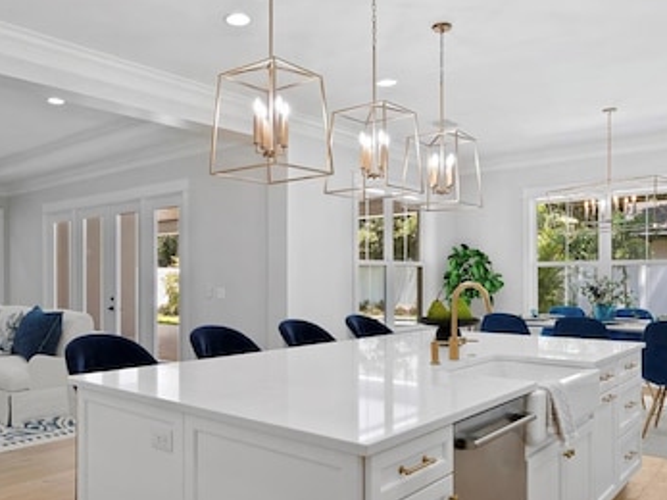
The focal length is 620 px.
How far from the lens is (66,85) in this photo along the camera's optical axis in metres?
4.04

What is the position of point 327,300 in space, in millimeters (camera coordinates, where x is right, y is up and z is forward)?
(-66, -507, 6050)

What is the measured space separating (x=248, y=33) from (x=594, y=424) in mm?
2927

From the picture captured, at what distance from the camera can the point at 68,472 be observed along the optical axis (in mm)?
3657

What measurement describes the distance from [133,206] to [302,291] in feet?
8.70

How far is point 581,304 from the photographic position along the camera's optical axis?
735 centimetres

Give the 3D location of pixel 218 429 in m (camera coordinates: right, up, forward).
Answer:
(-0.33, -0.52, 1.74)

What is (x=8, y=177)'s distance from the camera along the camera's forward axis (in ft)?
28.3

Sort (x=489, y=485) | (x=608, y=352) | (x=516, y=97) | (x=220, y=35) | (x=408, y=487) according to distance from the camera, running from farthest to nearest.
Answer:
(x=516, y=97), (x=220, y=35), (x=608, y=352), (x=489, y=485), (x=408, y=487)

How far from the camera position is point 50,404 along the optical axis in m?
4.89

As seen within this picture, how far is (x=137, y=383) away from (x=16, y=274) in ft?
26.3

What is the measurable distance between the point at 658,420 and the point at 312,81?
3768 millimetres

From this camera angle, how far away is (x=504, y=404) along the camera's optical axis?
6.91 feet

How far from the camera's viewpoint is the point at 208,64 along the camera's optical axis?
14.4ft

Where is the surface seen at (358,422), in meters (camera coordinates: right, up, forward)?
(0.06, -0.45, 1.60)

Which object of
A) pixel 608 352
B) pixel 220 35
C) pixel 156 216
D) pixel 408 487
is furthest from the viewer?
pixel 156 216

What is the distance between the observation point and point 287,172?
5483 mm

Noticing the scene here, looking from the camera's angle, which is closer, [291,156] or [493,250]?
[291,156]

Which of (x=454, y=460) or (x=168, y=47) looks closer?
(x=454, y=460)

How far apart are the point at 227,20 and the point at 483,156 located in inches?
188

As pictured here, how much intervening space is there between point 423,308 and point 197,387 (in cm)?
593

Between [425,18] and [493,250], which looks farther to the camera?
[493,250]

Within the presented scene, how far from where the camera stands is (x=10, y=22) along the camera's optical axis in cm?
360
